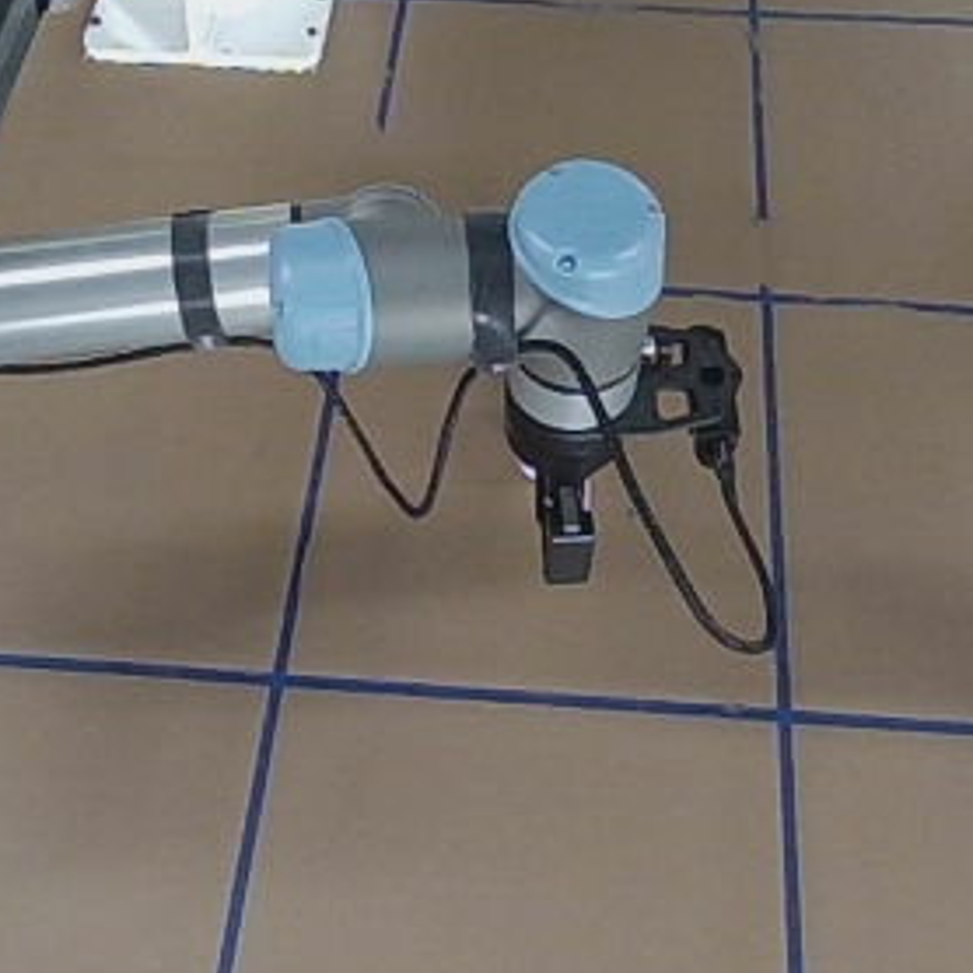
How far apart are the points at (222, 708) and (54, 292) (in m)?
0.43
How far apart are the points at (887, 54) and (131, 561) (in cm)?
95.8
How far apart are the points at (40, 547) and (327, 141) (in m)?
0.50
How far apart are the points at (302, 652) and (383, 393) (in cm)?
25.0
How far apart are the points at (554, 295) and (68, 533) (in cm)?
65.8
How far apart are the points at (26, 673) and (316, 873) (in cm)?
28.6
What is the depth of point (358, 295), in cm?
61.4
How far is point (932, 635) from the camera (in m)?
1.05
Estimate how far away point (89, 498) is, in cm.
111.6
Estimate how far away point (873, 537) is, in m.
1.10
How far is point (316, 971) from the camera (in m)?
0.91
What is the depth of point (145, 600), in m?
1.06
